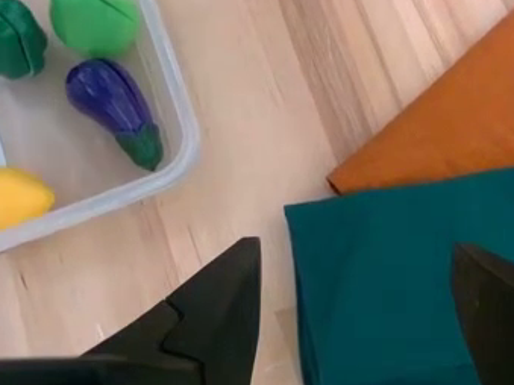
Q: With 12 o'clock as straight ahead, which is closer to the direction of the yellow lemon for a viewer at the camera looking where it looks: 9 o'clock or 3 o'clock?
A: 9 o'clock
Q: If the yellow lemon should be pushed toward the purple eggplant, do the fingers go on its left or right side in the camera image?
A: left
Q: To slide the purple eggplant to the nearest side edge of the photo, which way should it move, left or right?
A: left
